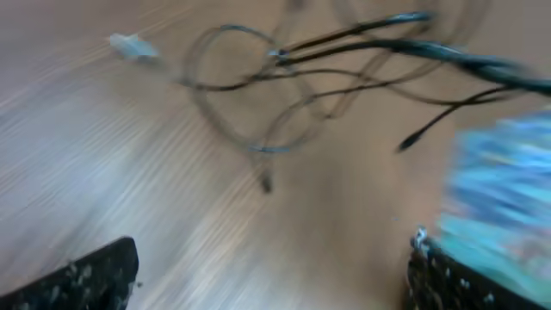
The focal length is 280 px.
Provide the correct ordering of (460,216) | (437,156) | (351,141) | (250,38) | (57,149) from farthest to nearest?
(460,216) > (437,156) > (351,141) > (250,38) > (57,149)

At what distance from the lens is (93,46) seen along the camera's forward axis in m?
0.311

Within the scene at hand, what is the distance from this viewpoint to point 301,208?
16.38 inches

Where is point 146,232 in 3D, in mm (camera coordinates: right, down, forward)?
(-138, 81, 296)

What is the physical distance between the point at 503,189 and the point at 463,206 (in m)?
0.163

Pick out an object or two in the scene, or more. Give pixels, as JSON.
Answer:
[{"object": "cables", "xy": [284, 59]}]

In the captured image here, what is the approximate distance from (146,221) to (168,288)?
0.074 metres

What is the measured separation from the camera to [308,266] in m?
0.398

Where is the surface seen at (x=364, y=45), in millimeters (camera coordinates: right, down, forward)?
(198, -248, 625)

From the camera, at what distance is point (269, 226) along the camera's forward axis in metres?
0.379

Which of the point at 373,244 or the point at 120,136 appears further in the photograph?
the point at 373,244

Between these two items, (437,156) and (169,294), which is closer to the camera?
(169,294)

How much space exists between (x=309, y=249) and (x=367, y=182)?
18.2 centimetres

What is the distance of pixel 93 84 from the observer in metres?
0.301

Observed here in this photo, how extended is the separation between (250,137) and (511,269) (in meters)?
1.342

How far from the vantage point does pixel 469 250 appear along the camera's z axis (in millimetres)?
1186

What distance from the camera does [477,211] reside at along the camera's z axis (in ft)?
3.343

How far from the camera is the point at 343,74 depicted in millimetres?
553
